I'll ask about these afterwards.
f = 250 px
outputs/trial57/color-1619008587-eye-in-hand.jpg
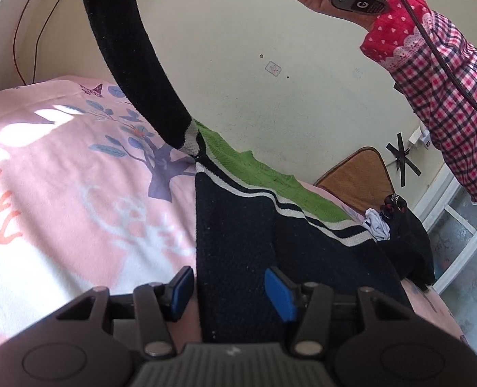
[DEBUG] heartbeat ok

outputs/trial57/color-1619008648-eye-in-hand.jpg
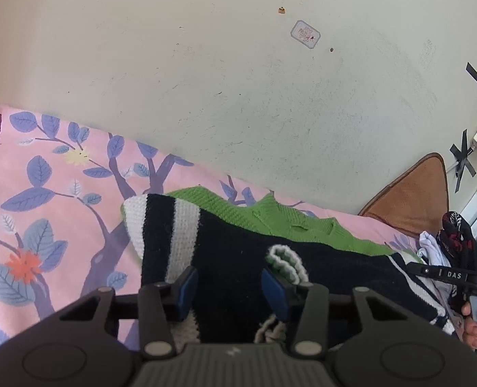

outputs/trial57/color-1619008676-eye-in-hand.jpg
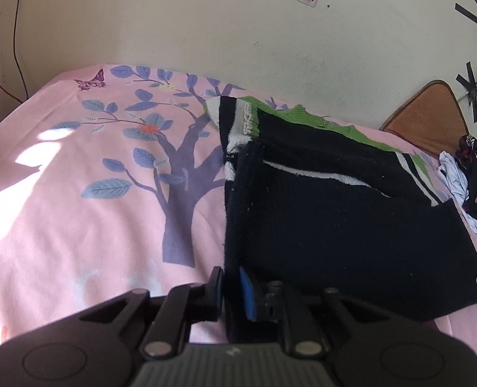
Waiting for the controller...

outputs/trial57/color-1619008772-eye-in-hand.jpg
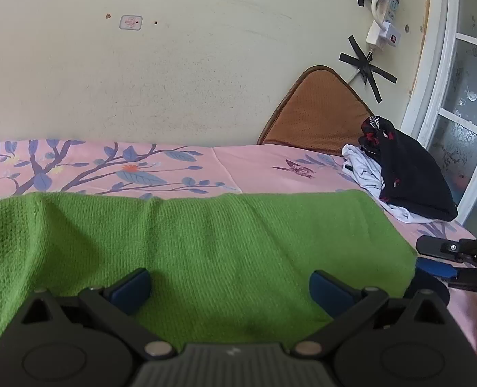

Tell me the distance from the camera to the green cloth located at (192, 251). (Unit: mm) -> It's roughly 160 mm from the lens.
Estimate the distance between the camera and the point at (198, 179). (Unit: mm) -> Close to 343 mm.
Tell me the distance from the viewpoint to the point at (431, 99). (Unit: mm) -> About 590 mm.
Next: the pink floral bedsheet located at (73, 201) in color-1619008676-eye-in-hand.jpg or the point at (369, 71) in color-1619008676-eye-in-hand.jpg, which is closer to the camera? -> Looks like the pink floral bedsheet located at (73, 201) in color-1619008676-eye-in-hand.jpg.
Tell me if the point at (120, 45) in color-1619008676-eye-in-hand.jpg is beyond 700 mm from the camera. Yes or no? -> No
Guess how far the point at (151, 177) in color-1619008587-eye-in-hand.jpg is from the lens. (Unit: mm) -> The depth is 249 mm.
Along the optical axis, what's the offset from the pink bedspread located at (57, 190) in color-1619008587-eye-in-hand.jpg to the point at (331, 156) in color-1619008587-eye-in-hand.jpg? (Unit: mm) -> About 503 mm further away.
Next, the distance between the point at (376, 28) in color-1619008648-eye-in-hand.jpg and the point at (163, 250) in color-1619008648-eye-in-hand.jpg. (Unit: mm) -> Roughly 359 mm.
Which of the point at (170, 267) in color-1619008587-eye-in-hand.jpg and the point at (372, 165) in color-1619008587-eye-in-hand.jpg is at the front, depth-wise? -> The point at (170, 267) in color-1619008587-eye-in-hand.jpg is the nearer one.
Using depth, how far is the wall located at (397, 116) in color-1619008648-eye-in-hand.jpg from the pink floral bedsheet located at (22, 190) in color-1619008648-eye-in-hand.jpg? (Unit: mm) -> 492 mm or so.
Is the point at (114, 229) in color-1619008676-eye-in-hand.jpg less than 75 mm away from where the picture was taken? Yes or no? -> No
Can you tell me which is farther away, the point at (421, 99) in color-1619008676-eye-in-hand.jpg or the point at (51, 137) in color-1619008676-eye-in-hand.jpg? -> The point at (421, 99) in color-1619008676-eye-in-hand.jpg is more distant.
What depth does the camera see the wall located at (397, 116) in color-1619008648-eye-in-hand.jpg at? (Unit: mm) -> 339 mm or so.
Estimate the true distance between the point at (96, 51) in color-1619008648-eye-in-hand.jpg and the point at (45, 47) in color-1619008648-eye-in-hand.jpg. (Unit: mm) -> My estimate is 67 mm.
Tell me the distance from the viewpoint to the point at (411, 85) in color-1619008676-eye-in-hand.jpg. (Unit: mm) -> The point at (411, 85) in color-1619008676-eye-in-hand.jpg sits about 434 mm away.
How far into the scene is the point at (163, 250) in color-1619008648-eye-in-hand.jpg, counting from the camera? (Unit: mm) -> It's roughly 154 mm from the lens.
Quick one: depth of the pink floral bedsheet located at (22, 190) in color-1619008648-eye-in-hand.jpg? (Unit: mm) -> Maybe 162 mm.
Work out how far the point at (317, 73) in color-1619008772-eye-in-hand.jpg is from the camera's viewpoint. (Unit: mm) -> That's 468 mm.
